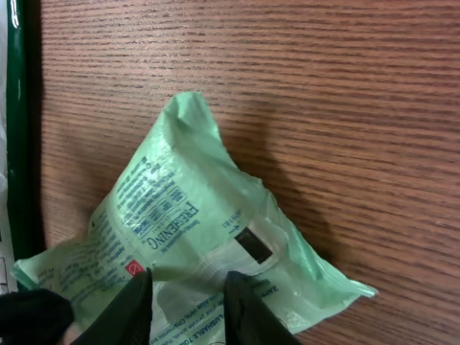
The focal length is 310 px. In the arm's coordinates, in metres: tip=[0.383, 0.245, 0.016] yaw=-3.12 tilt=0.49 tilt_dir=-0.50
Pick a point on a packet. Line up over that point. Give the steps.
Packet: pixel (182, 192)
Going straight down, the gripper lands at: (188, 284)
Error right in the picture ≈ -0.001 m
Error up in the picture ≈ 0.029 m
Picture right, in the arm's axes = (cos(yaw), sin(yaw)) = (cos(-3.12), sin(-3.12)) = (-1.000, -0.022)
Picture up, in the arm's axes = (-sin(yaw), cos(yaw)) = (0.022, -1.000)
Move = error right * picture right + error up * picture up = -0.001 * (-1.000, -0.022) + 0.029 * (0.022, -1.000) = (0.002, -0.029) m
Goal = tip + move = (0.383, 0.245) + (0.002, -0.029) = (0.385, 0.216) m
Distance to move = sqrt(0.002^2 + (-0.029)^2) = 0.029 m
Lined up before moving (within 0.02 m)? 0.029 >= 0.02, so no
